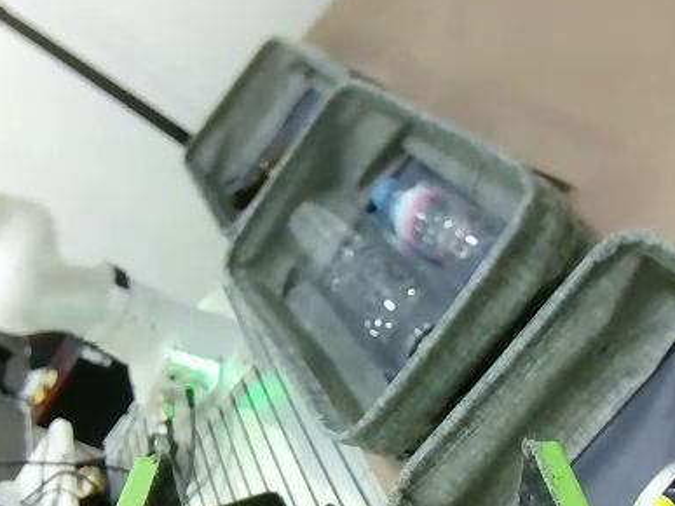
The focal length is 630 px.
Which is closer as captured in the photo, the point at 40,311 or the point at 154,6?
the point at 40,311

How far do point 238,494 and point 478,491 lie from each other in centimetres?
52.0

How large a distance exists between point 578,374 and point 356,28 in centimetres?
67.3

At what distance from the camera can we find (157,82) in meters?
1.34

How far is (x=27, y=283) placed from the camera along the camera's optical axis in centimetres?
77.9

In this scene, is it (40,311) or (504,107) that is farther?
(40,311)

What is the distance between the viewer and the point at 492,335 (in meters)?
0.39

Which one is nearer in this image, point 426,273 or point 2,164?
point 426,273

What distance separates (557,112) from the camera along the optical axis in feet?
1.72

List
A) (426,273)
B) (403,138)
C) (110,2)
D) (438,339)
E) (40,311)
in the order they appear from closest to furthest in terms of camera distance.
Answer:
(438,339)
(426,273)
(403,138)
(40,311)
(110,2)

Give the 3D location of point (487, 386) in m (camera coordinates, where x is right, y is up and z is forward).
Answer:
(0.083, -0.073, 0.340)

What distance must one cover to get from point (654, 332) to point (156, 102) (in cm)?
123.5

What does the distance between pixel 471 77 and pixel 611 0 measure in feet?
0.55

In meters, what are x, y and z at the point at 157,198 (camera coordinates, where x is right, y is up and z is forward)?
(-0.435, 0.135, 1.496)

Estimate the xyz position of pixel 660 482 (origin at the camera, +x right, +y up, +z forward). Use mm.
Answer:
(156, -109, 265)

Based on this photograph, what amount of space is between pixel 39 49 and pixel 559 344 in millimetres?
1254

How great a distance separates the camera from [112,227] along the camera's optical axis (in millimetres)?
1513

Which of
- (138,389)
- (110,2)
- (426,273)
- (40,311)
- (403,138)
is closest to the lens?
(426,273)

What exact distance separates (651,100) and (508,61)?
7.24 inches

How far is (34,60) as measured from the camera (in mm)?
1251

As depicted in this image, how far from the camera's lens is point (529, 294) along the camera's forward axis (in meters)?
0.39

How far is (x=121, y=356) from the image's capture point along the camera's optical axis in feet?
3.08

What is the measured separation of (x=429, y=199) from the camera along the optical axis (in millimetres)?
506
